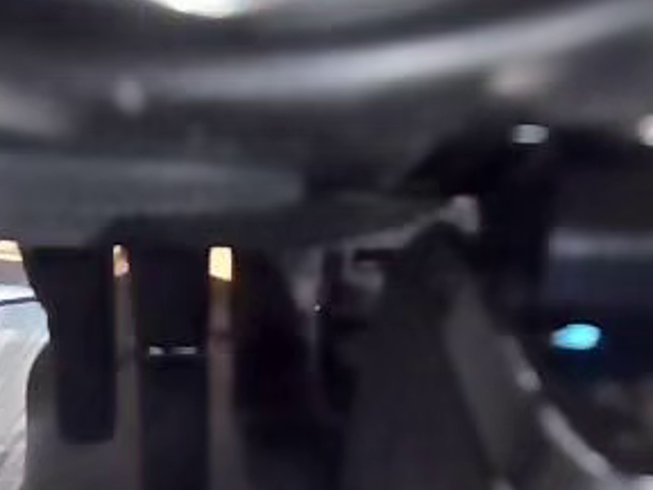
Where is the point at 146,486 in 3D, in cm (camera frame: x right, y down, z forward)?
(-2.6, 3.5, 9.3)

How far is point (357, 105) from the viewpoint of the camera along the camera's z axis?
0.154ft

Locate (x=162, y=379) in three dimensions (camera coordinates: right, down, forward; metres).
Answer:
(-0.027, 0.022, 0.109)

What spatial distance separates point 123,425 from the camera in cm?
10.4

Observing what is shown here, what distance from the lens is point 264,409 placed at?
10.4 centimetres

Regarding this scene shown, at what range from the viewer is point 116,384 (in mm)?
112

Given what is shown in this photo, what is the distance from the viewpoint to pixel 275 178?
53mm

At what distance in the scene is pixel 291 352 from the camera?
0.11 m

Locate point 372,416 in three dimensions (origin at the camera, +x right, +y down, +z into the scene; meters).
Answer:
(0.005, 0.016, 0.064)

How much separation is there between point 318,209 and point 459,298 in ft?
0.05

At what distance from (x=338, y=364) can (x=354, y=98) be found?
70 millimetres

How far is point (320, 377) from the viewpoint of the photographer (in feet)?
0.36

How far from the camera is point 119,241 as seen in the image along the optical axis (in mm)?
75

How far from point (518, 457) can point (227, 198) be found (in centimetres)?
2.9

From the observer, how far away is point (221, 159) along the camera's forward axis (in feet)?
0.17

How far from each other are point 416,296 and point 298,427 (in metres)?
0.05

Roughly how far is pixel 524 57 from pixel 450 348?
0.77 inches

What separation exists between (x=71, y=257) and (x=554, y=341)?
0.244 feet
